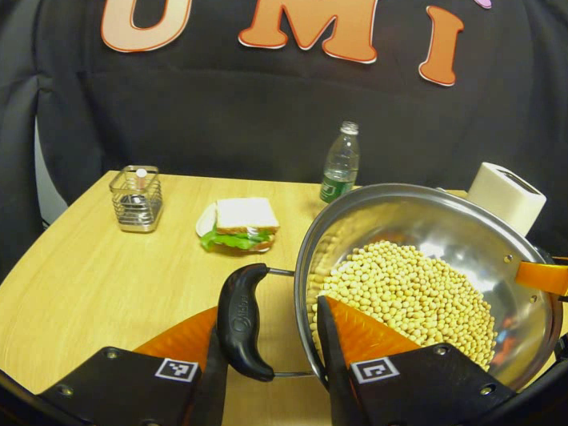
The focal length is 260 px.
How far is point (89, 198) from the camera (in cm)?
48.0
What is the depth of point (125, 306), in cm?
26.7
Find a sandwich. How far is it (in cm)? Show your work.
Pixel: (246, 225)
Edge pixels: (213, 224), (278, 224)
Size in pixels = 278 - 213 = 65 px
Physical size ≈ 11.1 cm
Depth = focal length * physical size / size in pixels = 260 * 11.1 / 65 = 44.4 cm
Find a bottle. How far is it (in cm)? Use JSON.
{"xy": [342, 157], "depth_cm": 44.5}
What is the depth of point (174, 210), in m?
0.497
